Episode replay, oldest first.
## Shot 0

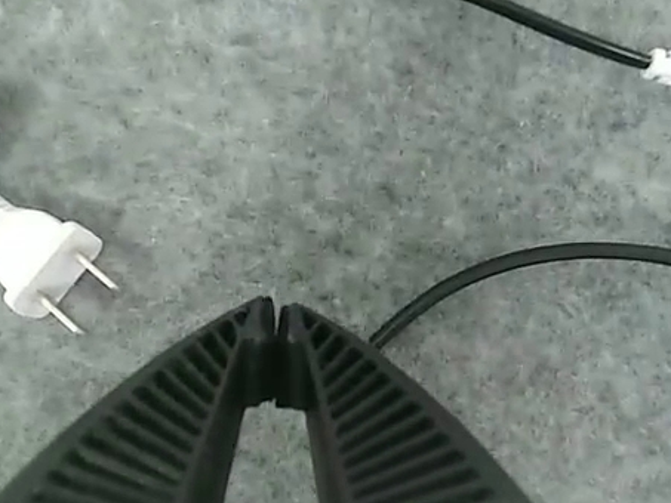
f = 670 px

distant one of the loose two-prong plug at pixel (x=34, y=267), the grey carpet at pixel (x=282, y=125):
The grey carpet
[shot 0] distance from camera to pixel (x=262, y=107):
17.7cm
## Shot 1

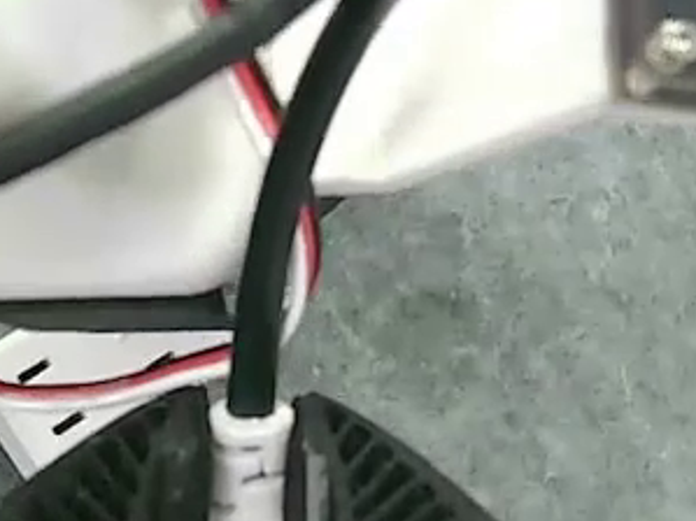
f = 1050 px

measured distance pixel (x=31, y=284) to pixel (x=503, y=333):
16.8cm
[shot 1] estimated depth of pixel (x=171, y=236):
11.2cm
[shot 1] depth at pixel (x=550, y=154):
28.2cm
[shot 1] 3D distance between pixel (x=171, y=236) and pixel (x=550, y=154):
18.7cm
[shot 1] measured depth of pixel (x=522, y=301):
26.9cm
